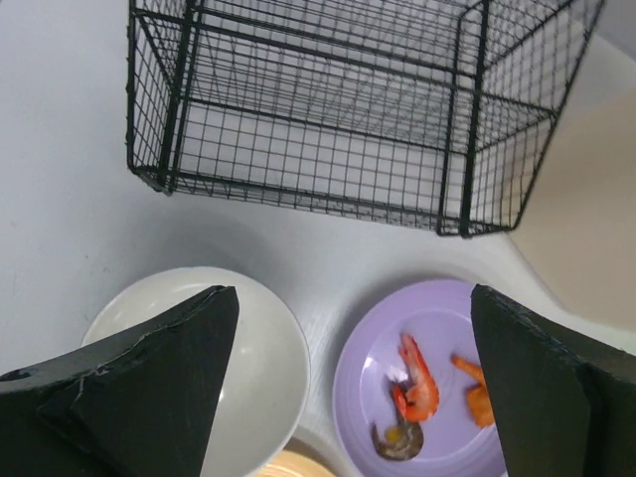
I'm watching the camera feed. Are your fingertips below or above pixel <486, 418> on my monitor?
above
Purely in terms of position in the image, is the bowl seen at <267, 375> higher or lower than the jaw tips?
lower
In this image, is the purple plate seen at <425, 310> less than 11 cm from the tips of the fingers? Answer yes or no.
no
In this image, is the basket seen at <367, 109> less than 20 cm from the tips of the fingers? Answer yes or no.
no
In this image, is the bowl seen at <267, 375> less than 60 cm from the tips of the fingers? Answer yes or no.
yes
